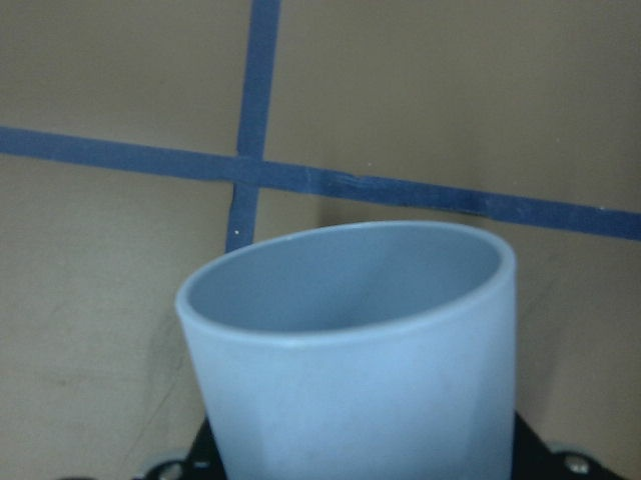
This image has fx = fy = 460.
What is the current distance between the fingertips and the cup at (353, 345)? Reply in plain English.
=> The straight-line distance between the gripper tips and the cup at (353, 345) is 2.9 inches.
